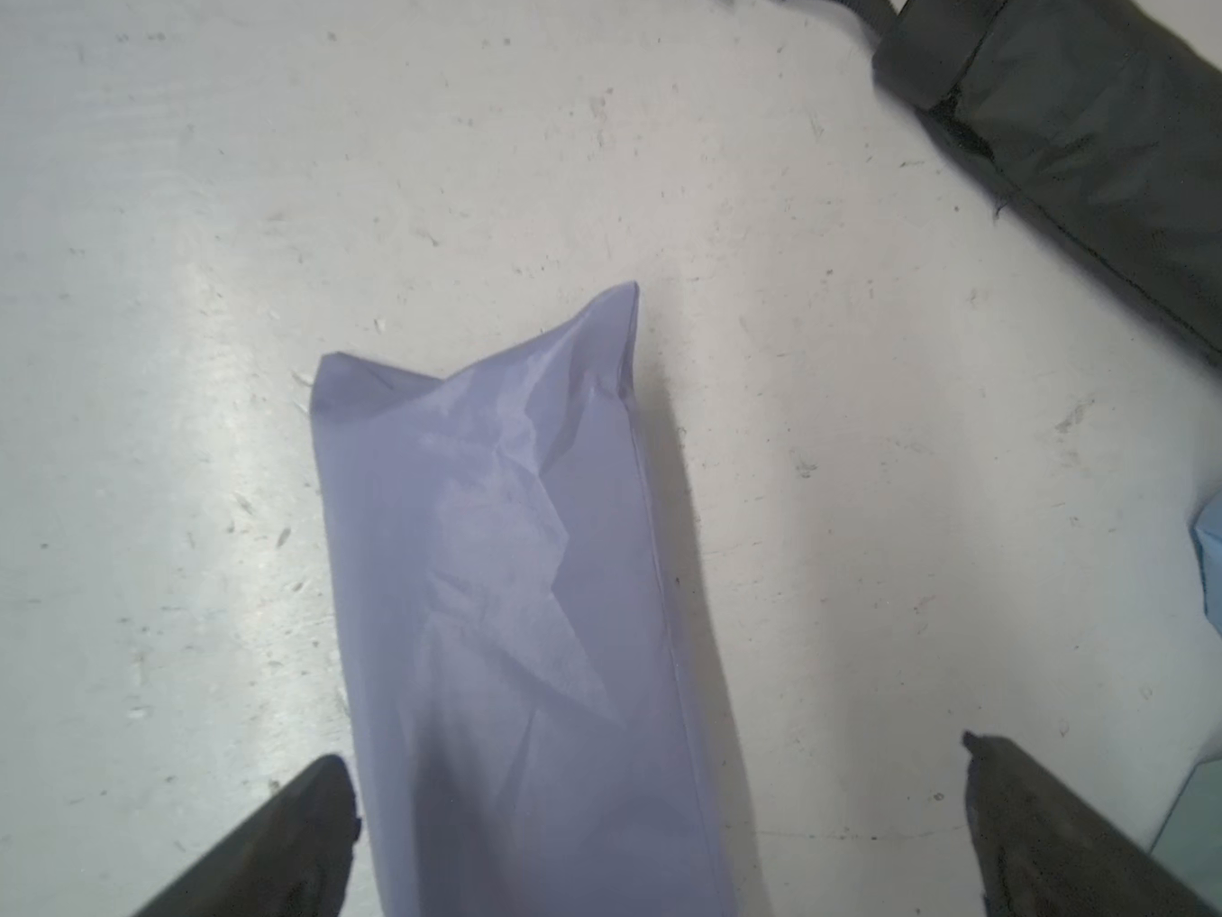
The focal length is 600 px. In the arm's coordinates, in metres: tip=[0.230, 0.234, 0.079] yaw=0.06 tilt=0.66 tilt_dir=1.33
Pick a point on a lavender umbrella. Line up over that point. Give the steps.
Lavender umbrella: pixel (506, 603)
Where the gripper would land: (582, 730)
Error right in the image ≈ -0.016 m
Error up in the image ≈ 0.023 m
Image right, in the arm's axes = (cos(yaw), sin(yaw)) = (cos(0.06), sin(0.06)) = (0.998, 0.060)
Image up, in the arm's axes = (-sin(yaw), cos(yaw)) = (-0.060, 0.998)
Move = error right × image right + error up × image up = -0.016 × (0.998, 0.060) + 0.023 × (-0.060, 0.998) = (-0.017, 0.022) m
Goal = tip + move = (0.230, 0.234) + (-0.017, 0.022) = (0.213, 0.256) m
Length of the move = √((-0.017)² + 0.022²) = 0.028 m
Lined up to begin with (within 0.02 m)? 0.028 ≥ 0.02, so no
